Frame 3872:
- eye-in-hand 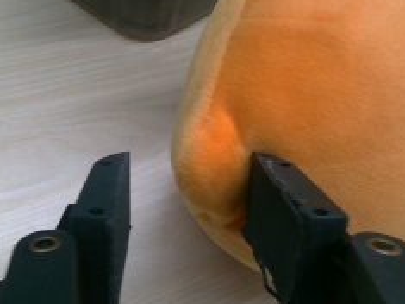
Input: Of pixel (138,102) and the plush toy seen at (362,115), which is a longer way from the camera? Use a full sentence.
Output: Of pixel (138,102) and the plush toy seen at (362,115), the more distant from the viewpoint is pixel (138,102).
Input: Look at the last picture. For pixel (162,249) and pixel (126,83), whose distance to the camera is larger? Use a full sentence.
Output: Between pixel (162,249) and pixel (126,83), the more distant from the lens is pixel (126,83).
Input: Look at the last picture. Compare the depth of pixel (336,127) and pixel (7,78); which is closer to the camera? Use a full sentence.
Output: From the camera's viewpoint, the closer of pixel (336,127) and pixel (7,78) is pixel (336,127).
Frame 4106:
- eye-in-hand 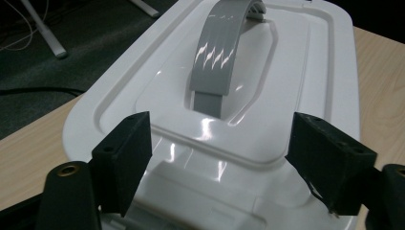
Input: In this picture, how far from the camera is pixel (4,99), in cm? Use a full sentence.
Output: Pixel (4,99) lies at roughly 116.1 cm from the camera.
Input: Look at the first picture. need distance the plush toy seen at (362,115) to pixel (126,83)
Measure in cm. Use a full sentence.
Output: The distance from the plush toy seen at (362,115) to pixel (126,83) is 14.5 cm.
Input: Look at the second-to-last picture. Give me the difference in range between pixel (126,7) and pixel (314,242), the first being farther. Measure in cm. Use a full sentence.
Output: The depth of pixel (126,7) exceeds that of pixel (314,242) by 15.8 cm.
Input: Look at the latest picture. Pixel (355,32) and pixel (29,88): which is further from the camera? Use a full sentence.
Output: As for pixel (355,32) and pixel (29,88), the farther away is pixel (29,88).
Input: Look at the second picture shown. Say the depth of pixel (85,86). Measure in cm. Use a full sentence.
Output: Pixel (85,86) sits 122.2 cm from the camera.
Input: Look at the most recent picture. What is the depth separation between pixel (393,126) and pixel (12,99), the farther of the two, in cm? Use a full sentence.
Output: Seen from the camera, pixel (12,99) lies further off than pixel (393,126) by about 88.5 cm.
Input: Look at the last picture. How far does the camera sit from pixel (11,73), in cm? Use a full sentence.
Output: The camera sees pixel (11,73) at a depth of 129.2 cm.
